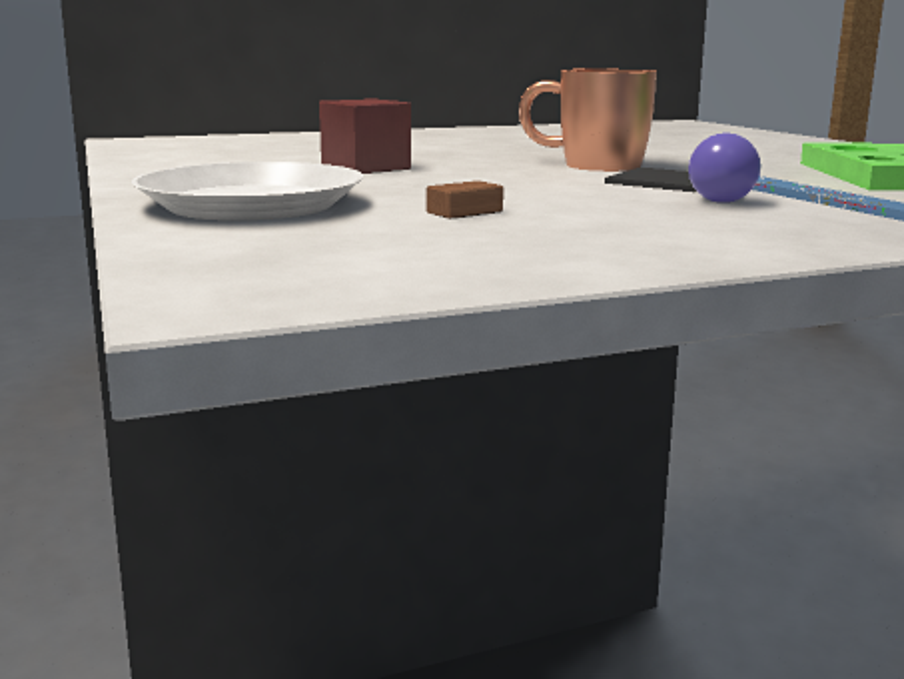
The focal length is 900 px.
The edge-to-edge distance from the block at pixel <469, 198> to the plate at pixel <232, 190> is 5cm.
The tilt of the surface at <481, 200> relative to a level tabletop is 89°.
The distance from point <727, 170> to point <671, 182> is 9cm.
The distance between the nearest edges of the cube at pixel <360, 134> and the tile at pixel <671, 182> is 17cm.
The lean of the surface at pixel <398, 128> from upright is 0°.
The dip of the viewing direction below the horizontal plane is 19°.
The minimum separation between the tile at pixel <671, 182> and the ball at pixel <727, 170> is 2cm.
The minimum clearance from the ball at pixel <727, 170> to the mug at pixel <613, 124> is 13cm.
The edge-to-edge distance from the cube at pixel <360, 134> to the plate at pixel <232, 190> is 8cm.
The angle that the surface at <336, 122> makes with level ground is 90°.
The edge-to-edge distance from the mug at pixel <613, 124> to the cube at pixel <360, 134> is 11cm.
